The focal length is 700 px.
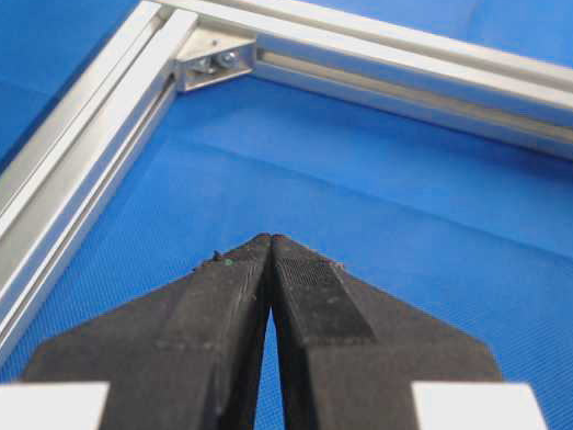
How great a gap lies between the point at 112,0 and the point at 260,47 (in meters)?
0.101

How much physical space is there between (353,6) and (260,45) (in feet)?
0.258

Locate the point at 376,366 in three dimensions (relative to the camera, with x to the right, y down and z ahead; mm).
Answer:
(9, 15, 71)

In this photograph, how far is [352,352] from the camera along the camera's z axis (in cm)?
7.4

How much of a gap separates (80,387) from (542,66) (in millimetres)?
299

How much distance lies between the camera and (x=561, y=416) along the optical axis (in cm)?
24.1

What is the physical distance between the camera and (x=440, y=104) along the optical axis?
1.068 feet

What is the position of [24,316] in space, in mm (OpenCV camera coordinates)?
(-93, 36, 245)

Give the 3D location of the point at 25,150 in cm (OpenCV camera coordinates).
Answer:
(-10.7, -2.6, 28.3)

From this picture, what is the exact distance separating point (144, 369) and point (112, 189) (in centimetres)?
23.0

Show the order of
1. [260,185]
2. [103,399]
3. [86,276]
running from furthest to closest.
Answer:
[260,185], [86,276], [103,399]

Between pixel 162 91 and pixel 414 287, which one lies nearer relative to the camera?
pixel 414 287

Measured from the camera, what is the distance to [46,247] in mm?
257

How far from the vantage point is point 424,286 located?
0.271 m

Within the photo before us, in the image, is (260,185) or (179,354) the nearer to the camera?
(179,354)

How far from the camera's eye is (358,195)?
29.9 centimetres

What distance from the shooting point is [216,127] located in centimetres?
32.2

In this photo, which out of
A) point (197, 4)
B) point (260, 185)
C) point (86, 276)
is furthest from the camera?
point (197, 4)

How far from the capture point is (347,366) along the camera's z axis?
0.071 m

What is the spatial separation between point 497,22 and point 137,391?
373mm

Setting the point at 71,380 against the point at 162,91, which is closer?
the point at 71,380

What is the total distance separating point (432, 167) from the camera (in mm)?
314

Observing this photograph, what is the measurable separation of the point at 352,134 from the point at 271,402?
14.0 cm
